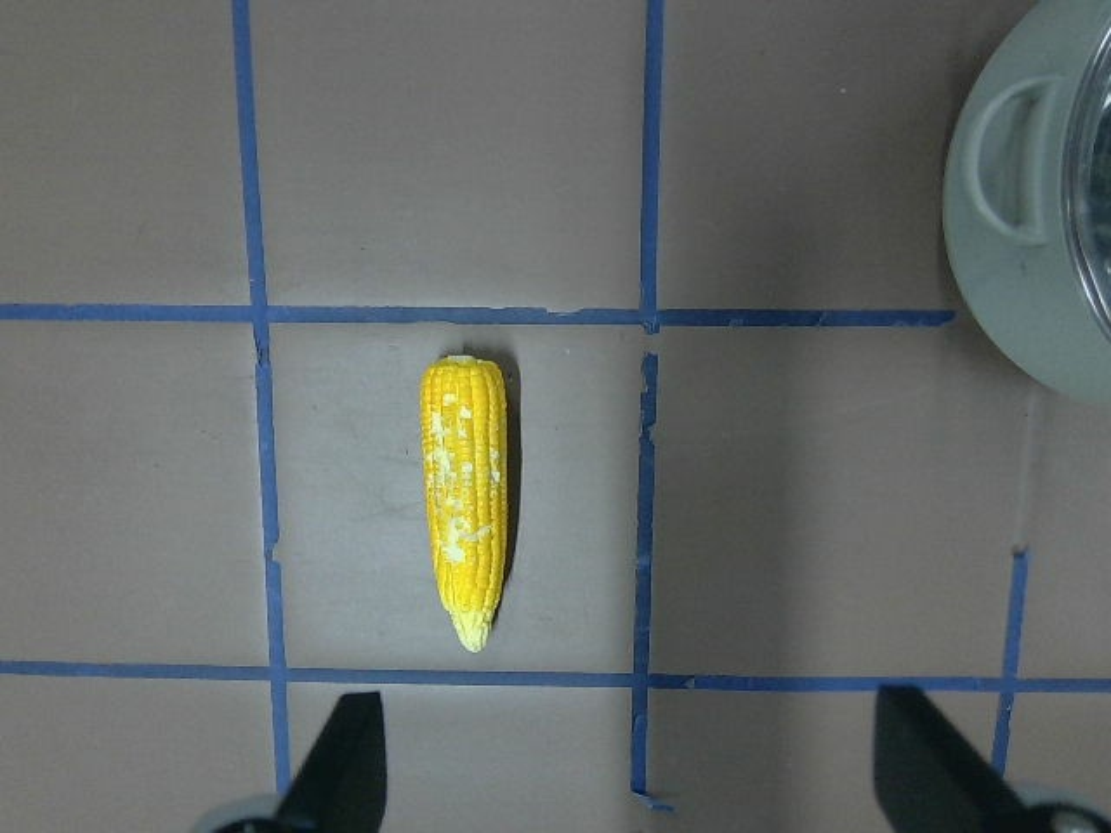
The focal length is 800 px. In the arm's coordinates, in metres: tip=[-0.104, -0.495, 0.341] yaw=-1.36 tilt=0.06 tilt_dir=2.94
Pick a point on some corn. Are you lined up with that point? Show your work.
Corn: pixel (460, 386)
Spot straight below the gripper: (594, 419)
Error right in the picture ≈ -0.078 m
Error up in the picture ≈ 0.027 m
Picture right, in the arm's axes = (cos(yaw), sin(yaw)) = (cos(-1.36), sin(-1.36)) = (0.209, -0.978)
Picture up, in the arm's axes = (-sin(yaw), cos(yaw)) = (0.978, 0.209)
Move = error right * picture right + error up * picture up = -0.078 * (0.209, -0.978) + 0.027 * (0.978, 0.209) = (0.010, 0.082) m
Goal = tip + move = (-0.104, -0.495) + (0.010, 0.082) = (-0.094, -0.413) m
Distance to move = sqrt(0.010^2 + 0.082^2) = 0.083 m
Lined up (within 0.02 m)? 0.083 >= 0.02, so no
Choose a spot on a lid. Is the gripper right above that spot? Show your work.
Lid: pixel (1085, 131)
Spot straight below the gripper: (594, 419)
Error right in the picture ≈ 0.218 m
Error up in the picture ≈ 0.150 m
Picture right, in the arm's axes = (cos(yaw), sin(yaw)) = (cos(-1.36), sin(-1.36)) = (0.209, -0.978)
Picture up, in the arm's axes = (-sin(yaw), cos(yaw)) = (0.978, 0.209)
Move = error right * picture right + error up * picture up = 0.218 * (0.209, -0.978) + 0.150 * (0.978, 0.209) = (0.192, -0.182) m
Goal = tip + move = (-0.104, -0.495) + (0.192, -0.182) = (0.088, -0.677) m
Distance to move = sqrt(0.192^2 + (-0.182)^2) = 0.265 m
Lined up (within 0.02 m)? 0.265 >= 0.02, so no
